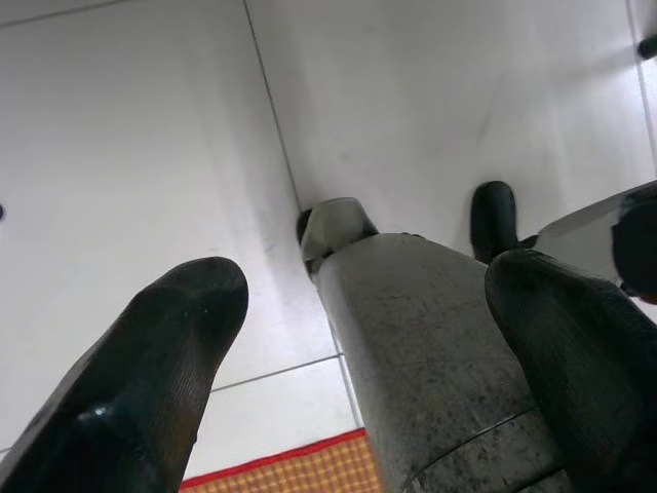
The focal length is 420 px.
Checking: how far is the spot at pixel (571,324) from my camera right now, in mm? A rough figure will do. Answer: 70 mm
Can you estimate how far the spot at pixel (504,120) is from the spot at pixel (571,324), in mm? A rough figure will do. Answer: 607 mm
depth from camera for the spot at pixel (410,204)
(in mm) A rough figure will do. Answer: 602 mm
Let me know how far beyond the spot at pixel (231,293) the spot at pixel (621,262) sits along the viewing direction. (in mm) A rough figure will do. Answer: 242 mm
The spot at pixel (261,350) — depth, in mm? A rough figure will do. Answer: 607 mm
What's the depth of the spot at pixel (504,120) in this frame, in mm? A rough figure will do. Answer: 605 mm
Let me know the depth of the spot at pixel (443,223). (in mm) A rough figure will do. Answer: 610 mm
